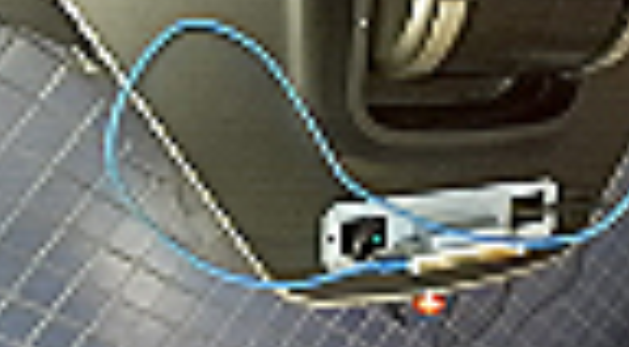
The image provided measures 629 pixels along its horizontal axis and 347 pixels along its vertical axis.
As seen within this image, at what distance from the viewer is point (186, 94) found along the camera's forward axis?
372mm

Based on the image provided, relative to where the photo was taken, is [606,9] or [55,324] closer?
[606,9]

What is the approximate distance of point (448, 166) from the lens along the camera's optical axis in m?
0.456

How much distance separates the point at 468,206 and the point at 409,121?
0.092 meters

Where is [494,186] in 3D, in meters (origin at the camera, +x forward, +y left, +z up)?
(0.481, -0.149, -0.011)

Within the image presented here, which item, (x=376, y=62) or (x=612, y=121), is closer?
(x=376, y=62)

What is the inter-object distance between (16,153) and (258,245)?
376 mm

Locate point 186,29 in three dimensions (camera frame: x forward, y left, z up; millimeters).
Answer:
(364, 78, 89)

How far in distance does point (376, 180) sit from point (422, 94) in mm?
96

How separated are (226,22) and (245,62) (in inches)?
1.07

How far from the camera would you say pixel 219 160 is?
0.389 metres

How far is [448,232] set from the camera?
0.446 m

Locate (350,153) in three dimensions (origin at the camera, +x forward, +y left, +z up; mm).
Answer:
(416, -26, 14)

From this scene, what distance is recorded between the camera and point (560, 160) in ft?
1.646

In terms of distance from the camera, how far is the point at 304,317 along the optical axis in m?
0.869

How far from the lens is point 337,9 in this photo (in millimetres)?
383

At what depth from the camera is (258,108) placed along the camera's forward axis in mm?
392

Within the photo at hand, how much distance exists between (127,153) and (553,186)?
0.462 m

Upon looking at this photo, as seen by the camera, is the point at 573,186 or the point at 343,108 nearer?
the point at 343,108

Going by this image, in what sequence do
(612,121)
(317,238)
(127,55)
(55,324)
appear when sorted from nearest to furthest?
(127,55), (317,238), (612,121), (55,324)

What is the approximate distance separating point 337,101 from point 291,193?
7.2 centimetres

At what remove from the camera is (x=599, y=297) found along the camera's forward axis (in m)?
1.136

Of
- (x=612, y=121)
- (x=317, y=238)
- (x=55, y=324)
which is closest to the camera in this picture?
(x=317, y=238)
